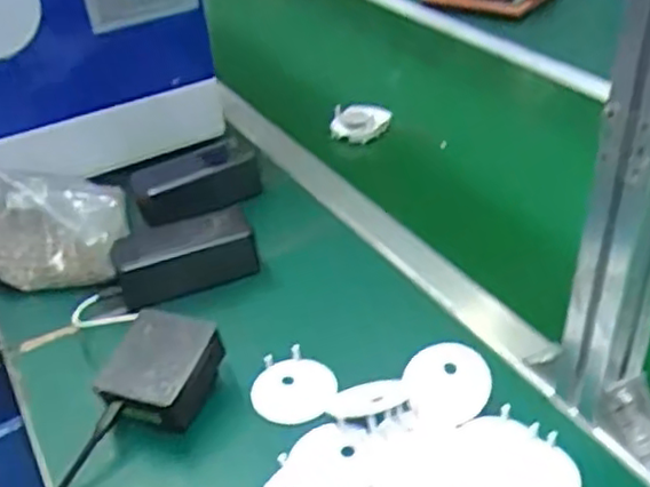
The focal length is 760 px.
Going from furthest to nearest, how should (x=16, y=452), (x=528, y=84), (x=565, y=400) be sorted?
(x=528, y=84)
(x=16, y=452)
(x=565, y=400)

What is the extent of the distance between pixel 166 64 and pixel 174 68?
1.1 cm

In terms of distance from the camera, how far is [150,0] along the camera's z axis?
69.2 cm

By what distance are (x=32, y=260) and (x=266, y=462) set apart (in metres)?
0.30

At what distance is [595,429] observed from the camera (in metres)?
0.54

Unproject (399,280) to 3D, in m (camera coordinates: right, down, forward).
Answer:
(0.067, 0.033, 0.687)

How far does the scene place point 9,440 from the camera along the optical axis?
0.75 metres

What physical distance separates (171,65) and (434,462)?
1.747 feet

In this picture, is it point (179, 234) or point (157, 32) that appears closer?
point (179, 234)

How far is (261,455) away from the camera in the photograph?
1.731 ft

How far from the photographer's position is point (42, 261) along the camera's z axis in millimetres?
688

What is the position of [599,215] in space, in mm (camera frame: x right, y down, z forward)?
(168, -17, 468)

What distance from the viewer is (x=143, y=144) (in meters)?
0.80

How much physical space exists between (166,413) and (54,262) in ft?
0.69

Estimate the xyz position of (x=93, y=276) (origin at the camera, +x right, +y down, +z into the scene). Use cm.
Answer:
(-20.3, 2.9, 66.9)

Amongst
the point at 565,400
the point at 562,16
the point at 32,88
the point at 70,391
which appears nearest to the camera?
the point at 565,400

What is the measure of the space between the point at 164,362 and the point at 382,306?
0.22 meters

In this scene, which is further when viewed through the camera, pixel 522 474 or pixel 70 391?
pixel 70 391

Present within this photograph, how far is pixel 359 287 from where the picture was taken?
2.251 feet

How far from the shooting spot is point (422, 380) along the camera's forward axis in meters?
0.56

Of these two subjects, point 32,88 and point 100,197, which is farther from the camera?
point 32,88

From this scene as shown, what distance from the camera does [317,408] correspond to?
564 millimetres

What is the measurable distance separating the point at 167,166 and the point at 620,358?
0.46 metres
